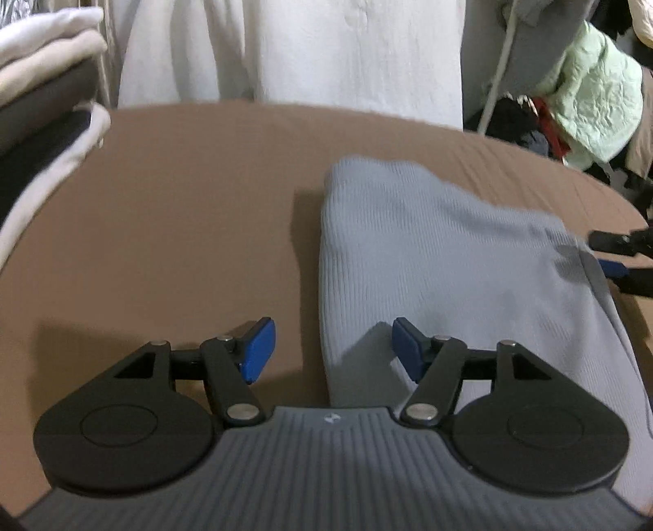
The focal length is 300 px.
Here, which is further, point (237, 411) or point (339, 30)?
point (339, 30)

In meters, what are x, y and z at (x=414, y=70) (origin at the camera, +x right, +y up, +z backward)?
(0.166, 0.385, -0.498)

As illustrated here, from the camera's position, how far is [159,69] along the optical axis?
0.51 metres

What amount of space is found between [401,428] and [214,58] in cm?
65.6

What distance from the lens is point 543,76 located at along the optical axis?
1.768 feet

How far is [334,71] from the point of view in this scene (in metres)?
0.49

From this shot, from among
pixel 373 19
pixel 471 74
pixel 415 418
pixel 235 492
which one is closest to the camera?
pixel 235 492

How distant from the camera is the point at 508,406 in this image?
0.06 metres

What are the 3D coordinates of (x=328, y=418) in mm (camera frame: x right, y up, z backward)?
(0, -34, -64)

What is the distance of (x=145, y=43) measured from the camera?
47.0cm

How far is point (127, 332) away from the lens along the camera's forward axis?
17.2cm

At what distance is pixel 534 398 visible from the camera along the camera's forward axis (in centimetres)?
6.1

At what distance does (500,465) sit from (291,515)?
4.1 cm

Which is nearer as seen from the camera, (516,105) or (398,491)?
(398,491)

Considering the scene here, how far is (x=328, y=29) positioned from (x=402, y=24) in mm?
144

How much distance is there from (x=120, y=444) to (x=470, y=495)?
70 mm

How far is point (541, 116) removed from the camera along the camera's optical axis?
0.69 m

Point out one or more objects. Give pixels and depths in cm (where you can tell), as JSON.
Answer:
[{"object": "pale green jacket", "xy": [592, 106]}, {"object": "grey ribbed garment", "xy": [441, 262]}, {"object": "white cover", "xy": [294, 53], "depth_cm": 45.9}]
